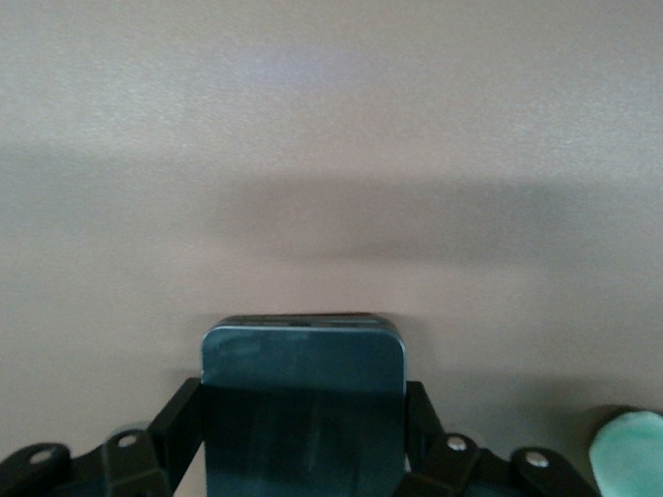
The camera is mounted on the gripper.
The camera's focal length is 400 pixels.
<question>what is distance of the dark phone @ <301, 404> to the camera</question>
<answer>14.2 cm</answer>
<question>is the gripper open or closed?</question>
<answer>it's open, with its two sides spread apart.</answer>
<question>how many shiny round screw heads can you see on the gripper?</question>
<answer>there are four shiny screw heads.</answer>
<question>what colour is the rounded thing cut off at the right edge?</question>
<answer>pale mint green</answer>
